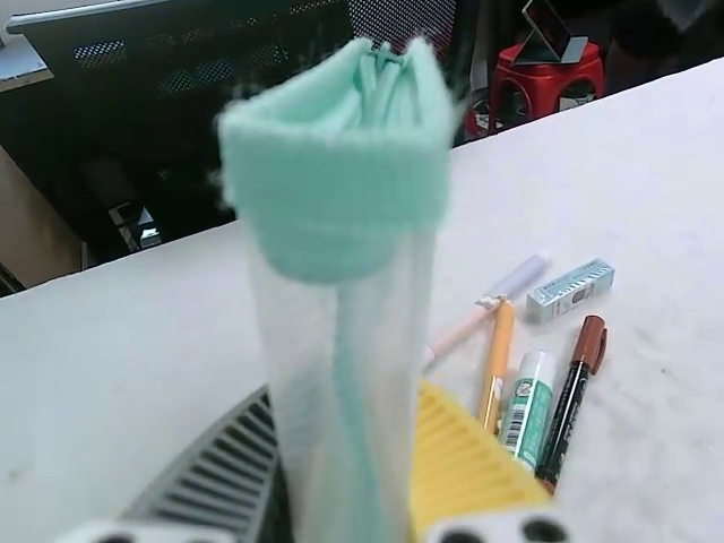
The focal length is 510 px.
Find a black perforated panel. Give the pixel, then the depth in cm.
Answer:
(205, 62), 50.7 cm

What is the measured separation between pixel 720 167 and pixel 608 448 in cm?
28.0

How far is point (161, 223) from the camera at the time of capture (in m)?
0.633

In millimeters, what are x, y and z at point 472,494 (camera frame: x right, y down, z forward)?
(24, 50, 113)

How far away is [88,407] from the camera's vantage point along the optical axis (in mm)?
328

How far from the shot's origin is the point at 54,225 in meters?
1.149

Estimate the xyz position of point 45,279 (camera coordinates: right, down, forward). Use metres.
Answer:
(-0.618, 0.021, 1.003)

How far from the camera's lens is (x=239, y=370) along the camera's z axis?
1.077 ft

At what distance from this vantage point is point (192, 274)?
419mm

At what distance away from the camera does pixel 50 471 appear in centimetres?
29.5

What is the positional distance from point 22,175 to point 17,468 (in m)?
1.007

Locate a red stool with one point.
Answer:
(551, 83)

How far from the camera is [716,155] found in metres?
0.416

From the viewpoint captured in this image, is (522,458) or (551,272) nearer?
(522,458)

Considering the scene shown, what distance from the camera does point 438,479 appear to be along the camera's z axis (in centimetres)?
11.8

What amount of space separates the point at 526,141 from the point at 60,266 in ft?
3.327

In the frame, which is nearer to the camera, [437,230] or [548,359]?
[548,359]

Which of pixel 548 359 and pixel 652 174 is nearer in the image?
pixel 548 359

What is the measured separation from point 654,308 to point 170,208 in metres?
0.523
